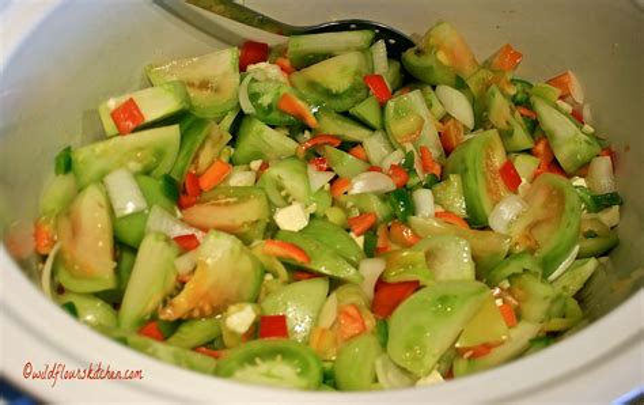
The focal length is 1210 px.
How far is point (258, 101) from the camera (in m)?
0.60
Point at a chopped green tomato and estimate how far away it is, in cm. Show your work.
Location: (87, 243)
Edges: (86, 291), (90, 185)
Apparent size = √((90 - 86)² + (291 - 185)²) = 106 px
True size ≈ 4.6 cm
Distance from the camera = focal length × true size / apparent size = 1210 × 4.6 / 106 = 52.5 cm
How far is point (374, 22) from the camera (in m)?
0.64
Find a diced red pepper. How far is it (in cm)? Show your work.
Location: (390, 296)
Edges: (371, 310), (417, 282)
Apparent size = √((417 - 371)² + (310 - 282)²) = 54 px
True size ≈ 2.4 cm
Distance from the camera = focal length × true size / apparent size = 1210 × 2.4 / 54 = 53.8 cm
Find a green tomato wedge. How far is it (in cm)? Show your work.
Location: (273, 364)
Edges: (219, 360), (321, 368)
Apparent size = √((321 - 219)² + (368 - 360)²) = 102 px
True size ≈ 4.1 cm
Distance from the camera = focal length × true size / apparent size = 1210 × 4.1 / 102 = 48.6 cm
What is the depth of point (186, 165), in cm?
57.5
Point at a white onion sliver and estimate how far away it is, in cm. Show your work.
Location: (169, 224)
Edges: (148, 216), (203, 237)
Apparent size = √((203 - 148)² + (237 - 216)²) = 59 px
True size ≈ 2.6 cm
Distance from the camera = focal length × true size / apparent size = 1210 × 2.6 / 59 = 53.3 cm
